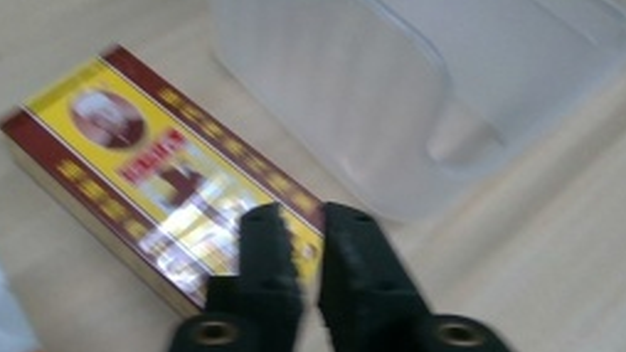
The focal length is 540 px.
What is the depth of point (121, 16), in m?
0.258
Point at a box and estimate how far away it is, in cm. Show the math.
Position in the image: (149, 171)
Opposite edges: (111, 249), (224, 126)
Span in pixels = √((224 - 111)² + (249 - 126)²) = 167 px
Physical span ≈ 6.3 cm
Depth = focal length · physical span / span in pixels = 540 · 6.3 / 167 = 20.4 cm
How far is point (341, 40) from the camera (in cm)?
16.5
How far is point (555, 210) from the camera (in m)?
0.231
